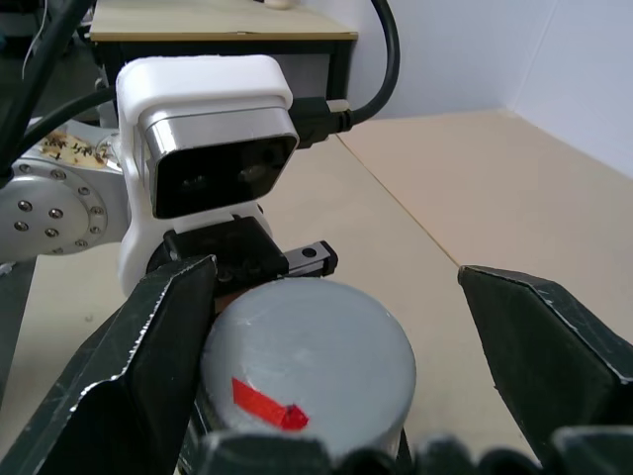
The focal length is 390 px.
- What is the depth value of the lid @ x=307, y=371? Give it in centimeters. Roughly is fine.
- Around 8 cm.
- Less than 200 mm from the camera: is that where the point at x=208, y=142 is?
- Yep.
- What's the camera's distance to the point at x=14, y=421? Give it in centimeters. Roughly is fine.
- 23 cm.
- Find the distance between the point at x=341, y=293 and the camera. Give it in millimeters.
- 96 mm or so.
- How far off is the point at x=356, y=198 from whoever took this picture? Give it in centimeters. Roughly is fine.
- Roughly 47 cm.
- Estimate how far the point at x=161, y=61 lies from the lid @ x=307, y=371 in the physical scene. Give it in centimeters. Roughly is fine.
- About 8 cm.
